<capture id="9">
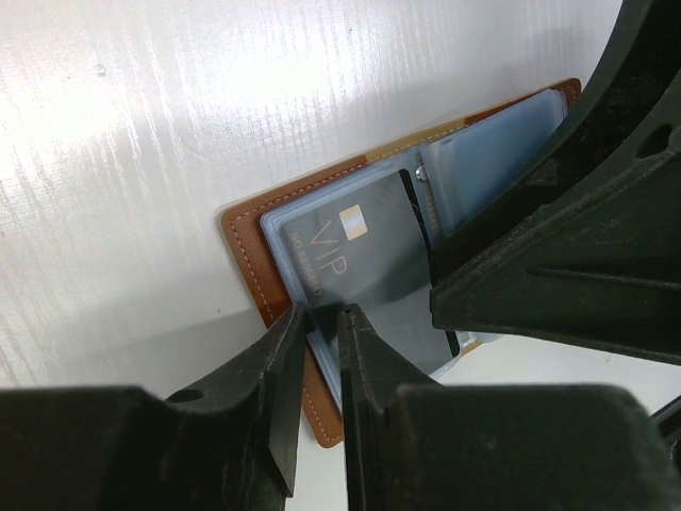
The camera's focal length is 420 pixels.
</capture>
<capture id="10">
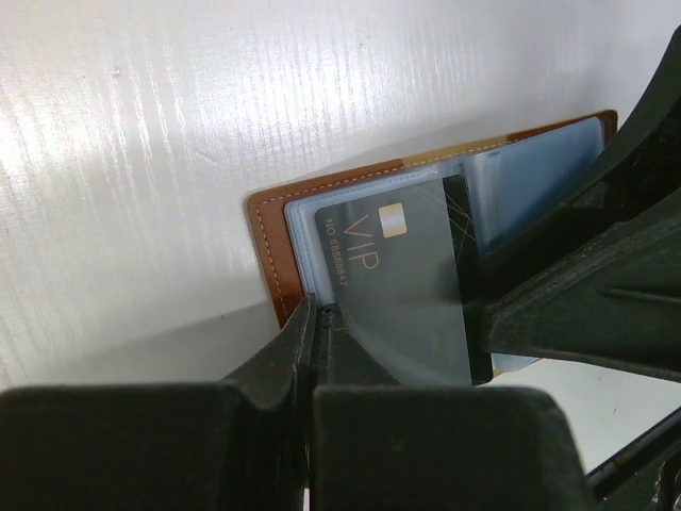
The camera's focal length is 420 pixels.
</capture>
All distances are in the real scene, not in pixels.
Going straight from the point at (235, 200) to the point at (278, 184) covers 1.6 cm.
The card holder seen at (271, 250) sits 14.4 cm from the camera.
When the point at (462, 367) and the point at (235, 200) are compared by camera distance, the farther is the point at (462, 367).
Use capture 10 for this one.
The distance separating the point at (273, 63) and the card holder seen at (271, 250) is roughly 6.2 cm.
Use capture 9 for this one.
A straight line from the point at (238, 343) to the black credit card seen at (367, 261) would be 5.6 cm long.
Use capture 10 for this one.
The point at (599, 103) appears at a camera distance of 21.3 cm.
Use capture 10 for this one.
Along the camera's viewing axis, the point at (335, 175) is 15.1 cm out.
